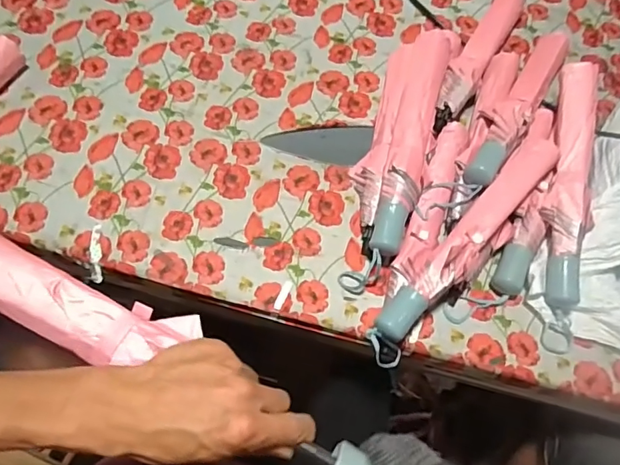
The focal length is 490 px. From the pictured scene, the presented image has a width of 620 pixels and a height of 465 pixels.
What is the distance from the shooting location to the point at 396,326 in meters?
0.548

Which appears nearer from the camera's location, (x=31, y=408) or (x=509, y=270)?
(x=31, y=408)

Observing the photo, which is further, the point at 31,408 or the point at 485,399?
the point at 485,399

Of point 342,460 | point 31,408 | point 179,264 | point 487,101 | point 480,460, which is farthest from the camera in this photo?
point 480,460

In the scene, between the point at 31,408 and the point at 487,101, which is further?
the point at 487,101

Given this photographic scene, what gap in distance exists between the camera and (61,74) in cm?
72.8

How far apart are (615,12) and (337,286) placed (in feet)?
2.423

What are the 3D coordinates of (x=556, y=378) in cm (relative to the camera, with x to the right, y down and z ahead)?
(29.9, 17.7, 59.5)

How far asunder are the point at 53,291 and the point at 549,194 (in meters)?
0.587

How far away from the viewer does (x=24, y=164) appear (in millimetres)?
657

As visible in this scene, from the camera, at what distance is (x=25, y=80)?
72.4 cm

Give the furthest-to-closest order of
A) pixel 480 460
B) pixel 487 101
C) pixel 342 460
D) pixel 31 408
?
pixel 480 460 > pixel 487 101 > pixel 342 460 > pixel 31 408

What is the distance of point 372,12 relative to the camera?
83.5 centimetres

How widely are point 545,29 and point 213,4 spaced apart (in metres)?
0.571

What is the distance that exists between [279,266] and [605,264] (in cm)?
41.1

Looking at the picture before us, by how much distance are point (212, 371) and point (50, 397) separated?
0.338ft

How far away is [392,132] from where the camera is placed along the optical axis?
675mm

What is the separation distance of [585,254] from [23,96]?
2.646 ft

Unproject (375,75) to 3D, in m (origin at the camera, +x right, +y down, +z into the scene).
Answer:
(0.103, -0.248, 0.773)

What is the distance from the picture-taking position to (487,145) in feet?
2.145

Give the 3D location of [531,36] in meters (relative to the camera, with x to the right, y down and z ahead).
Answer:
(0.382, -0.337, 0.845)

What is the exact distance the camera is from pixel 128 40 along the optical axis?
2.512 ft

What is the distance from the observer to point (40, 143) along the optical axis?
673mm
